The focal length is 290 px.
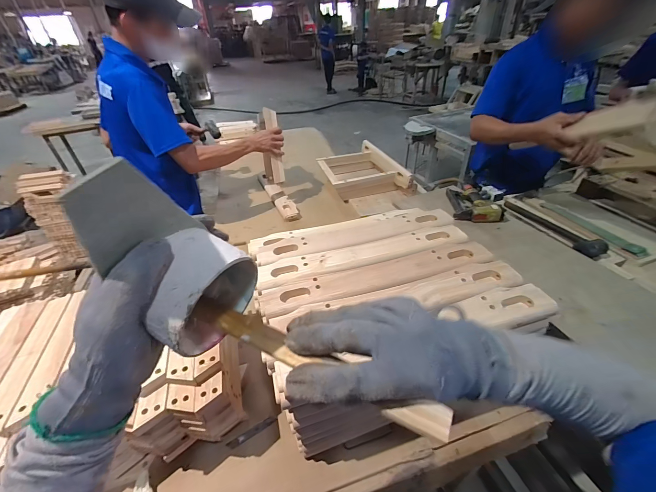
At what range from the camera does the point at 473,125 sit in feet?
3.929

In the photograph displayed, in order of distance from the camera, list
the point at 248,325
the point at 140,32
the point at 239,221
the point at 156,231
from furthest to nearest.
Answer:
1. the point at 239,221
2. the point at 140,32
3. the point at 248,325
4. the point at 156,231

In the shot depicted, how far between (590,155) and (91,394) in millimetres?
1458

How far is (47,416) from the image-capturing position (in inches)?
6.99

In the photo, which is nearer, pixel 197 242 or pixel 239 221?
pixel 197 242

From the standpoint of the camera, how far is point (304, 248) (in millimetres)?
679

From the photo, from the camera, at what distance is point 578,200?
1.156 meters

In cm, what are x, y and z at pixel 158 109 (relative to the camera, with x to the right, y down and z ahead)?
(-54.5, -44.0, 94.2)

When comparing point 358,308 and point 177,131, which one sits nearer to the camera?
point 358,308

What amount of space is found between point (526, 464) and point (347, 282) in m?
1.172

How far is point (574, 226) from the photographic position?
3.109ft

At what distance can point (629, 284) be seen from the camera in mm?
713

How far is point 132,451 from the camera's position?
0.518 meters

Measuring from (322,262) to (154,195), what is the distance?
47.2cm

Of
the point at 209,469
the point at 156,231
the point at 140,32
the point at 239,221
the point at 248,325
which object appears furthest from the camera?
the point at 239,221

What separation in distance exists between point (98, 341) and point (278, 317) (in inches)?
14.61

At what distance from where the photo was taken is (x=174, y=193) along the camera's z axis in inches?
44.84

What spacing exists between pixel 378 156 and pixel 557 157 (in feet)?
2.397

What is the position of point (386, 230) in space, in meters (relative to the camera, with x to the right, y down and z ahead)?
(0.142, -0.037, 0.710)

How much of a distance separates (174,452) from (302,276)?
15.34 inches

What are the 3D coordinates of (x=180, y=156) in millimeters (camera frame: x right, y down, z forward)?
(-510, -310, 1009)

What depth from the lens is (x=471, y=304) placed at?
0.535 meters
